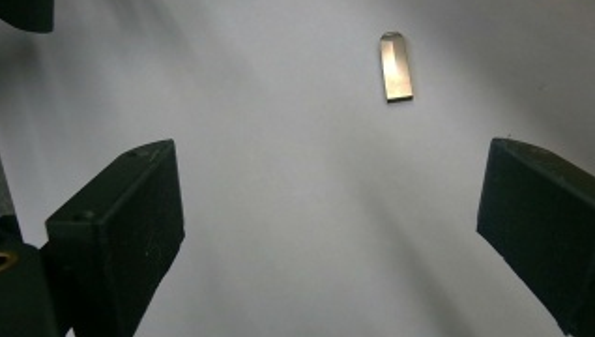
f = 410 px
<question>Of point [457, 309] and point [509, 51], which has the smaller depth?</question>
<answer>Point [457, 309].</answer>
<question>Depth to point [537, 216], please. [millimetres]</question>
<answer>About 83 mm.</answer>
<question>Need depth of point [358, 43] from the camera. [millimetres]</question>
<answer>About 208 mm.</answer>
<question>Which one's nearer, point [390, 210] or point [201, 175]?</question>
<answer>Point [390, 210].</answer>
<question>Tell me the distance from the viewpoint to point [62, 94]. [millimetres]</question>
<answer>About 248 mm.</answer>
